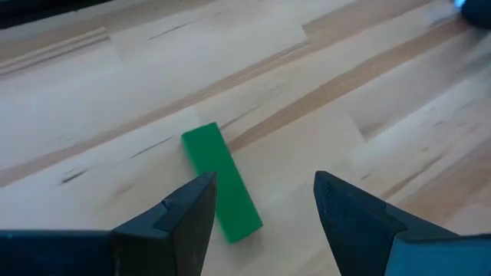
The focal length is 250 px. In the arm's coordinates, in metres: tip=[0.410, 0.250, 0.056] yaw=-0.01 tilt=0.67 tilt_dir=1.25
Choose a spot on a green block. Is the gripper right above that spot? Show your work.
Green block: pixel (205, 146)
Spot straight below the gripper: (244, 192)
Offset right in the image ≈ -0.026 m
Offset up in the image ≈ 0.029 m
Image right, in the arm's axes = (cos(yaw), sin(yaw)) = (cos(-0.01), sin(-0.01)) = (1.000, -0.010)
Image up, in the arm's axes = (-sin(yaw), cos(yaw)) = (0.010, 1.000)
Move = offset right · image right + offset up · image up = -0.026 · (1.000, -0.010) + 0.029 · (0.010, 1.000) = (-0.026, 0.029) m
New position = tip + move = (0.410, 0.250) + (-0.026, 0.029) = (0.384, 0.279) m
Length of the move = √((-0.026)² + 0.029²) = 0.039 m
Lined up (within 0.02 m)? 0.039 ≥ 0.02, so no
